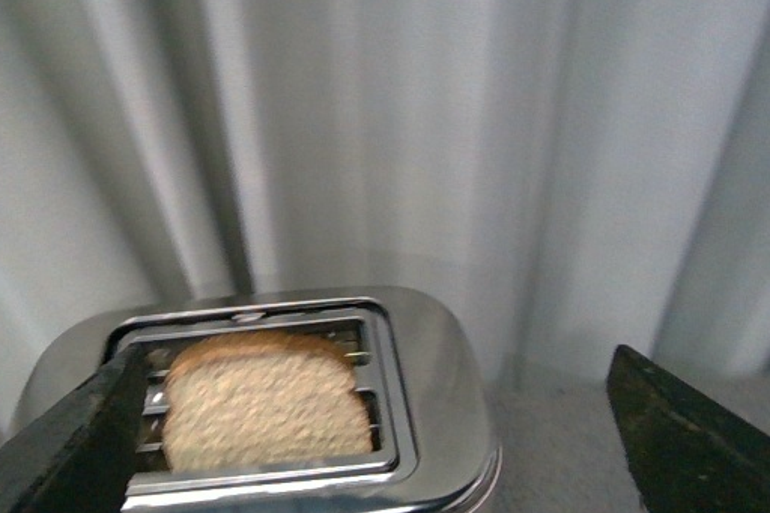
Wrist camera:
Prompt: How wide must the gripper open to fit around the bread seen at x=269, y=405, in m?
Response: 0.100 m

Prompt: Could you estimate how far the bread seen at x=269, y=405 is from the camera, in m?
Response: 0.313 m

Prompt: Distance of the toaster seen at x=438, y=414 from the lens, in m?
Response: 0.305 m

